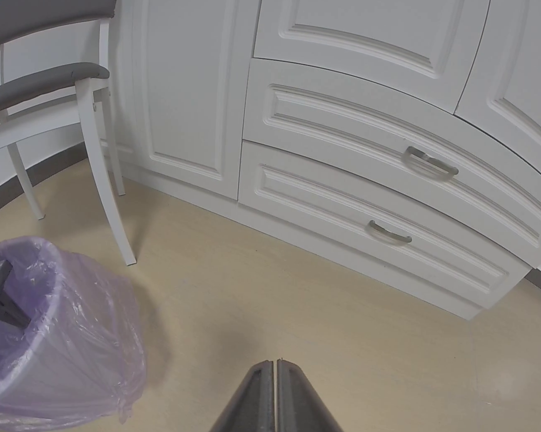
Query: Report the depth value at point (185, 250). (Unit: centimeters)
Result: 55 centimeters
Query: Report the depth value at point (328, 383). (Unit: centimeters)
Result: 32 centimeters
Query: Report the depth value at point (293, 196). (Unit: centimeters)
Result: 54 centimeters
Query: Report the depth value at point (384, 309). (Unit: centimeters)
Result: 48 centimeters
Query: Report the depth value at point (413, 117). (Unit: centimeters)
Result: 34 centimeters
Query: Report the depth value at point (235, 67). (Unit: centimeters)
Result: 43 centimeters
